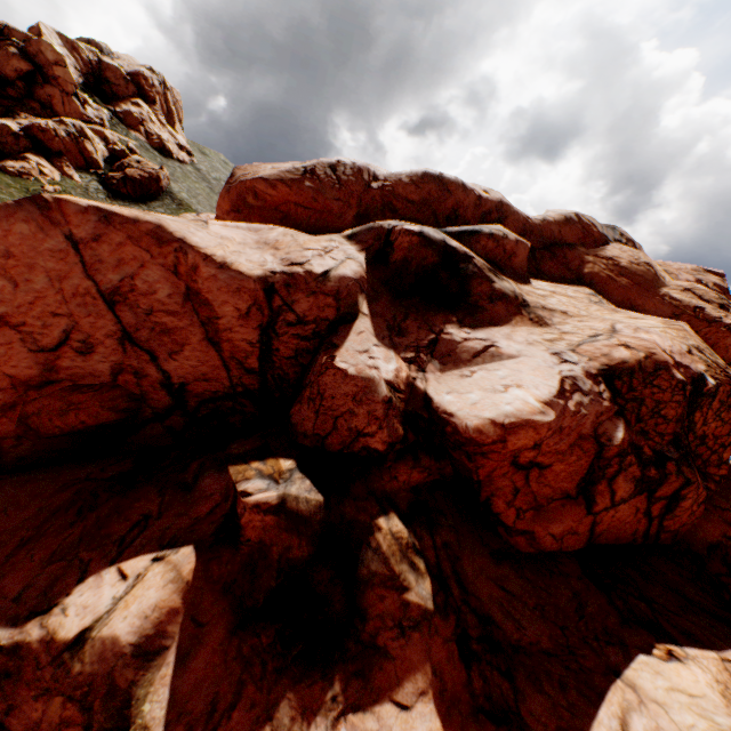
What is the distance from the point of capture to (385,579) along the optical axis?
11.8 metres

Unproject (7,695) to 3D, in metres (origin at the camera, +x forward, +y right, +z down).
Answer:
(9.72, -9.52, 8.76)

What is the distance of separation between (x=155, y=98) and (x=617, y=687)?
9695 cm

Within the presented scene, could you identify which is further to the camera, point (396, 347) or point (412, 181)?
point (412, 181)

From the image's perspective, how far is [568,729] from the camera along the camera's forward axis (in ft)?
31.9

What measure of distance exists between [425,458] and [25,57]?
77126 mm

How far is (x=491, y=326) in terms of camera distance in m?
19.1

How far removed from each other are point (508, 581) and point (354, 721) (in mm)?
6518

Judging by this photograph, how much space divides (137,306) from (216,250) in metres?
4.42

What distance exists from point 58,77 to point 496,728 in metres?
81.3

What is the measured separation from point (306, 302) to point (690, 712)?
18779mm

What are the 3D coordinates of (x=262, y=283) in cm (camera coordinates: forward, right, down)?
(1739, -492, -389)

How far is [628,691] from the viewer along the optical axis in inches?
404

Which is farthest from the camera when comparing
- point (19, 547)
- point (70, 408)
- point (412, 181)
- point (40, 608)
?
point (412, 181)

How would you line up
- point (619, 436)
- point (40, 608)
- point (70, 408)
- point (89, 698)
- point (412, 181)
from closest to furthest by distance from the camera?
point (89, 698)
point (40, 608)
point (619, 436)
point (70, 408)
point (412, 181)

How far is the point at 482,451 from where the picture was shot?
44.0ft

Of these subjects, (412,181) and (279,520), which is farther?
(412,181)

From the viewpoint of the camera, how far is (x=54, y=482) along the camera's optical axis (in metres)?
13.7

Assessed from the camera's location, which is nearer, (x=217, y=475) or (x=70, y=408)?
(x=217, y=475)

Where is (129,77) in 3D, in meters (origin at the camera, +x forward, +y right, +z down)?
(66.06, -42.63, -52.13)

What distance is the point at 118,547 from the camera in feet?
39.7

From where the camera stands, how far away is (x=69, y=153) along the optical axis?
48250mm

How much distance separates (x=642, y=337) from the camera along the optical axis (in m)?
17.2
